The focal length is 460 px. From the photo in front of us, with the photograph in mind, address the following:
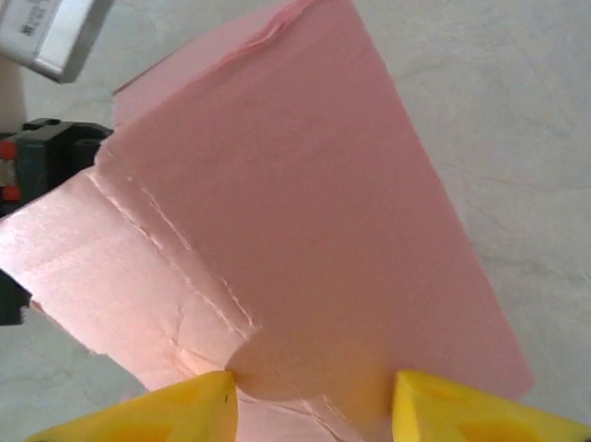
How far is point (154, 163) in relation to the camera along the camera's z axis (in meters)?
0.076

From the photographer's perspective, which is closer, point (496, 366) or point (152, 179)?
point (152, 179)

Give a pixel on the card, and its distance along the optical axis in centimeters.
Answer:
(312,199), 8.3 centimeters

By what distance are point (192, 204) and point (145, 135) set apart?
0.014m

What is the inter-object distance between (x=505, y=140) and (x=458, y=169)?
0.028 meters

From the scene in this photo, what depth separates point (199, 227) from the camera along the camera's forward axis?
0.081 meters

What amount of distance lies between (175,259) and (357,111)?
4.2cm

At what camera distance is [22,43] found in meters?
0.161

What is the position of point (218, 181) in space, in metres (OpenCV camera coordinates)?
(-0.013, -0.007, 0.079)

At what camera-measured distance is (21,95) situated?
0.583ft

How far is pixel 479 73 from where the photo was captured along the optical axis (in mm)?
249

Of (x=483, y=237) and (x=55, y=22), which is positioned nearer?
(x=55, y=22)

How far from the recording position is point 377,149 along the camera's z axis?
0.273 ft

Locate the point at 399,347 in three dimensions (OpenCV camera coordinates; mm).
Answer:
(22, 26, 94)

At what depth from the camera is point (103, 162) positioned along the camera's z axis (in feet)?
0.249

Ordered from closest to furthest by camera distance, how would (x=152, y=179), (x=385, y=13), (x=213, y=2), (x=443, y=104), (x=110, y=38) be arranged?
(x=152, y=179), (x=443, y=104), (x=385, y=13), (x=213, y=2), (x=110, y=38)

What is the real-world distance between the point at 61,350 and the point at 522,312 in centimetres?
32.2

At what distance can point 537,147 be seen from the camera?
0.230 meters
